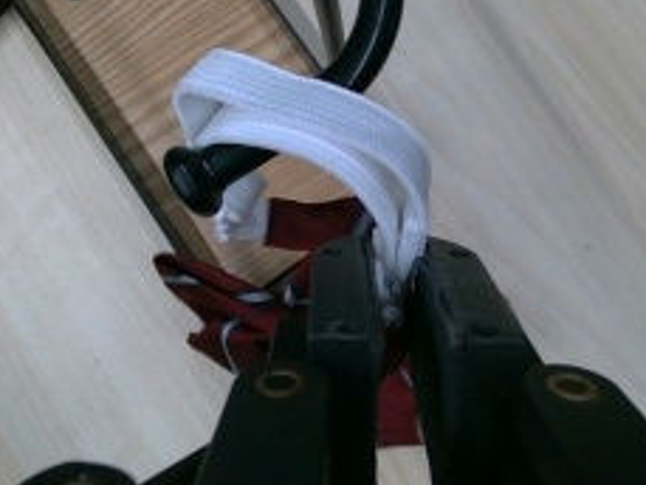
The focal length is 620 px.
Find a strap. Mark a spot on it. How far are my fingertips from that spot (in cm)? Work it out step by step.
Where the fingertips would meet: pixel (377, 275), depth ≈ 11.2 cm
Strap: pixel (244, 105), depth ≈ 8.8 cm
Forward = object depth - fingertip depth = 8.8 - 11.2 = -2.4 cm
Right of the fingertips ≈ -2.1 cm
Down from the fingertips ≈ -2.6 cm
Total distance = √(forward² + right² + down²) = √((-2.4)² + (-2.1)² + (-2.6)²) = 4.1 cm
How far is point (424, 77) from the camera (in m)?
0.298
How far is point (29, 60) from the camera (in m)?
0.303
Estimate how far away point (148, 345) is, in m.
0.291
